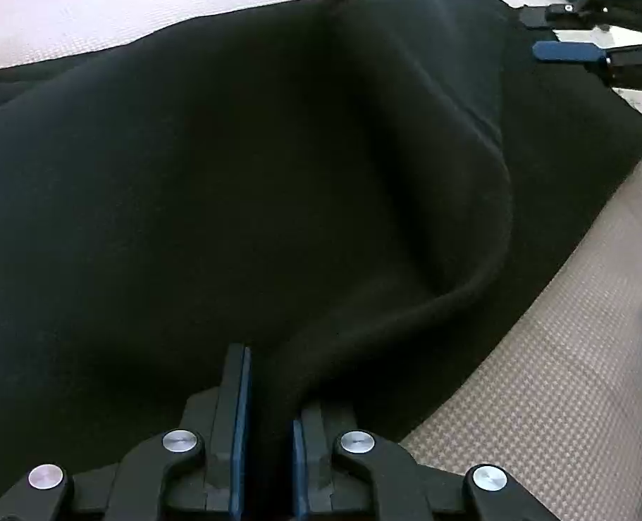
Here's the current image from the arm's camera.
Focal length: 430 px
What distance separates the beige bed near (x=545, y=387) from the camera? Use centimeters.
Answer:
15.0 centimeters.
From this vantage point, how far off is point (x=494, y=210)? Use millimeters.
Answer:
Close to 163 millimeters.
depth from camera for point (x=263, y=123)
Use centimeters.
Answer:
About 15.7 centimeters from the camera.
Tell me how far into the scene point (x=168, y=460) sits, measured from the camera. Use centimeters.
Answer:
The depth is 6.8 centimeters.
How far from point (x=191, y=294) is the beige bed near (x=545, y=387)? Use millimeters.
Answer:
Around 137 millimeters, point to point.
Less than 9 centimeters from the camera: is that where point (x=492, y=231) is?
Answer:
No
